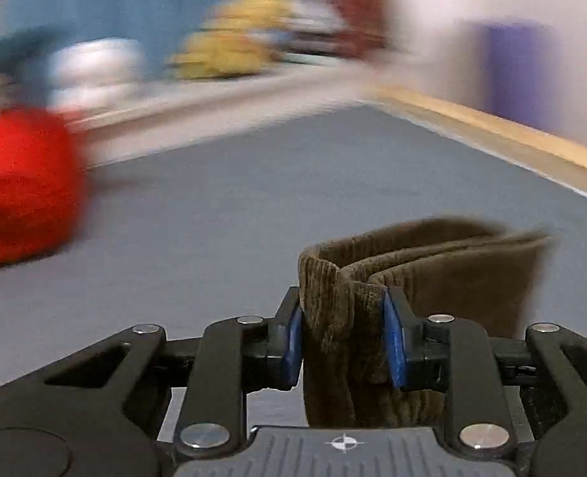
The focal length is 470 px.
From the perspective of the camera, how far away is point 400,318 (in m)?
0.10

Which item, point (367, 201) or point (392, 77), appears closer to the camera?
point (367, 201)

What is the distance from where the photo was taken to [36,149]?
857 millimetres

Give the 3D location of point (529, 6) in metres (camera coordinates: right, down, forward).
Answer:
(0.647, -0.637, 1.084)

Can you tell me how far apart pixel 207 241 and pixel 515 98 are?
34.37 inches

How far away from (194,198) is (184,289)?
0.35 meters

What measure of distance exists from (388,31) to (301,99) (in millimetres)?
345

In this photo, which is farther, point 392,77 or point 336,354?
point 392,77

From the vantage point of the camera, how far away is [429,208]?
71.4cm

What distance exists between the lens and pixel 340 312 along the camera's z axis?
0.12 meters

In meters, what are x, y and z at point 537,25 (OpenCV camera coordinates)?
(0.642, -0.558, 1.051)

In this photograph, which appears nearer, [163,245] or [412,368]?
[412,368]

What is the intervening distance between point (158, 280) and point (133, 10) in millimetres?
1544

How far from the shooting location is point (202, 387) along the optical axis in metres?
0.07

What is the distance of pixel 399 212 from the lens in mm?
730

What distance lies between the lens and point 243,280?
0.64 metres

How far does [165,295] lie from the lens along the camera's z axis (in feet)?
2.11
